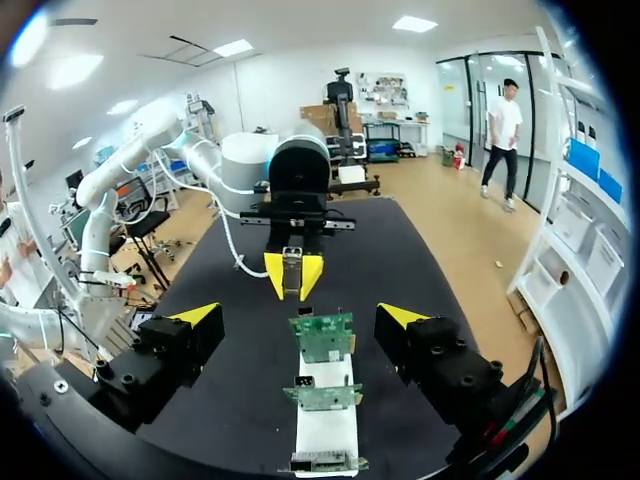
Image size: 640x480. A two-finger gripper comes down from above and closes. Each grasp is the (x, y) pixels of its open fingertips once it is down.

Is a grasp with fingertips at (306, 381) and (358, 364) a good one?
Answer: No

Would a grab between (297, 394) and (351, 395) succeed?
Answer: No

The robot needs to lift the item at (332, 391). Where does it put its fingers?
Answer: [[278, 384], [373, 396]]

